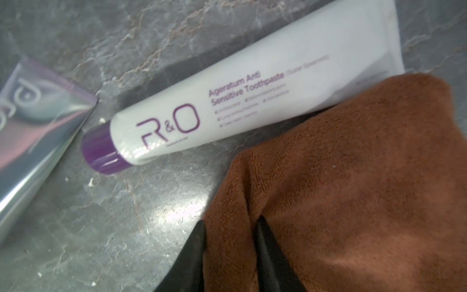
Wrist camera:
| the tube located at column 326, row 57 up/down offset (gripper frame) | Up 9 cm |
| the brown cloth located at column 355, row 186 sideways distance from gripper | Right 7 cm |
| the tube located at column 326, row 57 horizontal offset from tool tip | Right 5 cm |
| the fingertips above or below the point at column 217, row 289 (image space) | Above |
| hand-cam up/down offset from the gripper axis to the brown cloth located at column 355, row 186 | Up 3 cm |
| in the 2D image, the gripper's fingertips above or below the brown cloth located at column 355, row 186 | Below |
